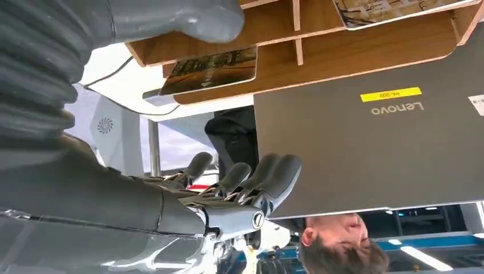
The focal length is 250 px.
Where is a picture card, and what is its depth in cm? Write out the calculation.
Position in the image: (212, 68)
Edges: (166, 80), (256, 63)
Span in the image = sqrt((256 - 166)**2 + (80 - 63)**2) = 92 px
True span ~ 5.3 cm
Depth = focal length * true span / span in the image = 250 * 5.3 / 92 = 14.4 cm
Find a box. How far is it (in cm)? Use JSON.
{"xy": [365, 51], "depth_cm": 16.3}
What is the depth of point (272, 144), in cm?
30.8
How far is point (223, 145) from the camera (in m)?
0.716
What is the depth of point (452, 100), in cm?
29.2
